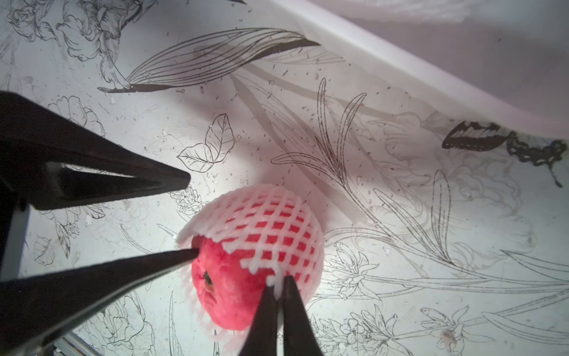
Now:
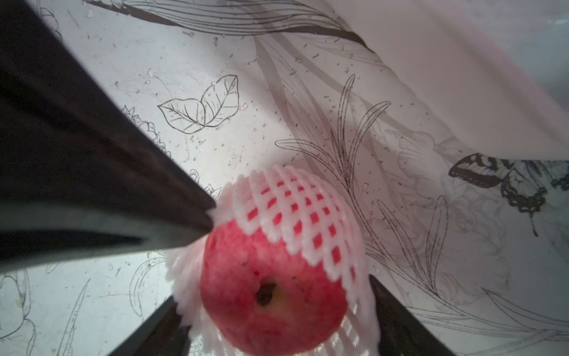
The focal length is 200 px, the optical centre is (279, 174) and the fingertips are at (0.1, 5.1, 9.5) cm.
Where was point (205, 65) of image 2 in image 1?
[200, 112]
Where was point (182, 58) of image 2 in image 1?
[182, 113]
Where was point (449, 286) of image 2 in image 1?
[463, 253]
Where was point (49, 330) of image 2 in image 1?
[159, 326]
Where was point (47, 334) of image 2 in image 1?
[160, 329]
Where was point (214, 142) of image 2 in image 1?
[224, 174]
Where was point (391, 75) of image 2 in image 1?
[360, 66]
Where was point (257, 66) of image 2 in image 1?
[239, 99]
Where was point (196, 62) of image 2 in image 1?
[193, 112]
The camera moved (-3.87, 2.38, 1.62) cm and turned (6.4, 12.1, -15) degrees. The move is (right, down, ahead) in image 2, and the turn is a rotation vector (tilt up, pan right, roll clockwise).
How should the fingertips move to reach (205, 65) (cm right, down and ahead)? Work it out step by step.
In image 1: (200, 112)
Lens distortion: small
With the camera's turn undone = (200, 112) rotated by (-6.4, -12.1, 15) degrees = (169, 105)
Shift in y = 105 − 65 = 40 px
Pixels from centre = 105 − 174 = -69 px
Depth = (focal length × move down − pixels from centre × move ahead) / shift = (200 × 2.38 − (-69) × 1.62) / 40 = (476 − (-111.78)) / 40 = 587.78 / 40 = 14.7 cm
Right of the camera ≈ -5.4 cm
Down from the camera ≈ -7.5 cm
From the fingertips = (right, down, depth) − fingertips = (-5.4, -7.5, 14.7) − (0.1, 5.1, 9.5) = (-5.5, -12.6, 5.2) cm
If I closed now, would that point be between the fingertips? no
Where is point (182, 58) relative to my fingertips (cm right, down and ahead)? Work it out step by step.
In image 1: (182, 113)
Lens distortion: small, but non-square pixels can throw off triangulation
Depth ≈ 15.6 cm
Right of the camera ≈ -7.6 cm
Down from the camera ≈ -8.4 cm
From the fingertips = (right, down, depth) − fingertips = (-7.6, -8.4, 15.6) − (0.1, 5.1, 9.5) = (-7.7, -13.5, 6.1) cm
If I closed now, would that point be between the fingertips? no
